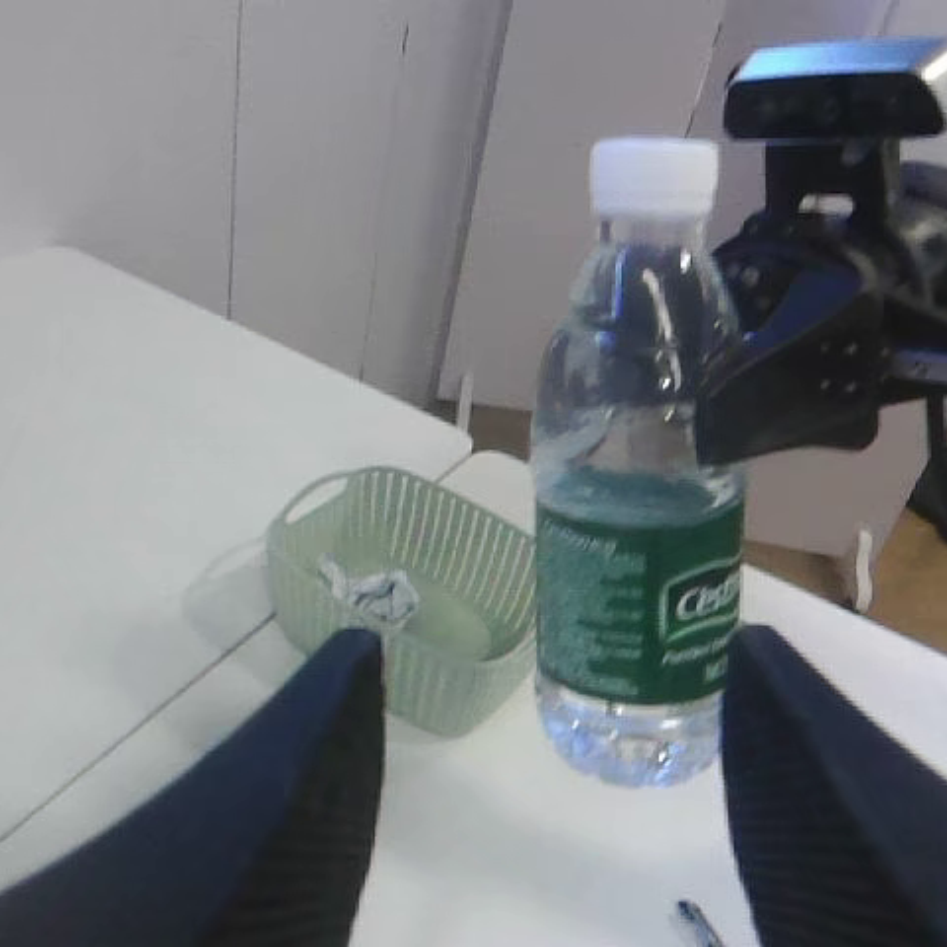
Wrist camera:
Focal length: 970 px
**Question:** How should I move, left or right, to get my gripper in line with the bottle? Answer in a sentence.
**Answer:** The side of the gripper that the bottle is on is the right.

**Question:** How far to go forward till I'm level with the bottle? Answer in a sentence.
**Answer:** The axial distance from the jaws to the bottle is 15 centimetres.

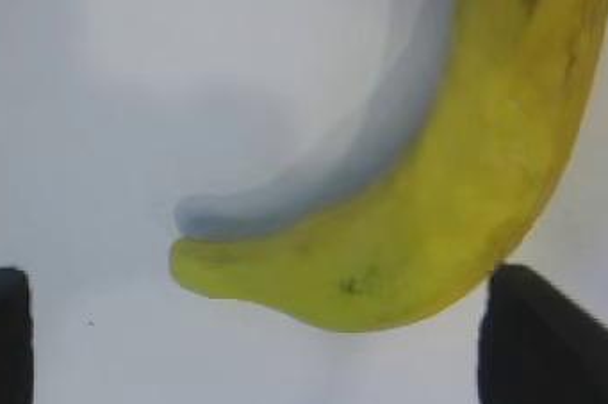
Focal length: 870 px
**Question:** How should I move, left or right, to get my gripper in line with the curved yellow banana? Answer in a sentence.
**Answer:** The side of the gripper that the curved yellow banana is on is the right.

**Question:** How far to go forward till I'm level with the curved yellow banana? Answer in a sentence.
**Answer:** The axial distance from the jaws to the curved yellow banana is 8 centimetres.

